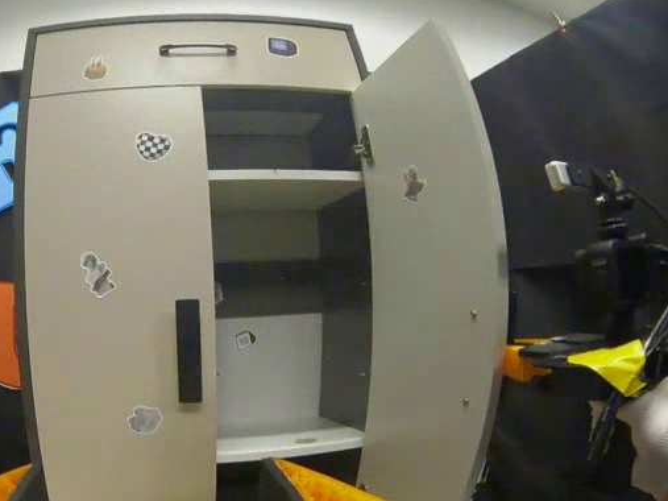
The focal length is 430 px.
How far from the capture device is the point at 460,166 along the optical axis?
16.16 inches

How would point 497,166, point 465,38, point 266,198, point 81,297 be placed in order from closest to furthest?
point 81,297 < point 266,198 < point 497,166 < point 465,38

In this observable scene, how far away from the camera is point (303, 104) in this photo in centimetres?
66.4

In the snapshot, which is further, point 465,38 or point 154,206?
point 465,38

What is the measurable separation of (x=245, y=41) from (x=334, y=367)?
0.660m

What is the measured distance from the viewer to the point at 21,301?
0.410 m

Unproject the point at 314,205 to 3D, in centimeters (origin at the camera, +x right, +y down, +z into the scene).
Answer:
(-3.5, -9.8, 81.6)

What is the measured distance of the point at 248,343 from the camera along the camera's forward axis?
81.1 cm

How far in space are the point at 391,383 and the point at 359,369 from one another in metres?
0.146

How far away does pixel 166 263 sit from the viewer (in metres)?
0.495

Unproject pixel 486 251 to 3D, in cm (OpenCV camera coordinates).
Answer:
(14.6, -0.2, 38.0)

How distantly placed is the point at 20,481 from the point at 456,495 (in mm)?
410

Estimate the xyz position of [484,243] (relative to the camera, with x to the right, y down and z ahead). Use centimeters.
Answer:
(14.5, -1.0, 38.4)

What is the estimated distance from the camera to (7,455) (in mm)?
720

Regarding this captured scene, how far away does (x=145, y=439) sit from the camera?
0.461 meters

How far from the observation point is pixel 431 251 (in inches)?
18.64

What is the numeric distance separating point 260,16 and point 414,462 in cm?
76.0

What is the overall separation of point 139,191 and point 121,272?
12.1cm

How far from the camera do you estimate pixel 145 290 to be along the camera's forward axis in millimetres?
480

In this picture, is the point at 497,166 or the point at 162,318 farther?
the point at 497,166

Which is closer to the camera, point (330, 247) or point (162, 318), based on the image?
point (162, 318)

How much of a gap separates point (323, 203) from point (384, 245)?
0.243 metres

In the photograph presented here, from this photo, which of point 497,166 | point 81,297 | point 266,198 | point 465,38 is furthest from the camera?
point 465,38
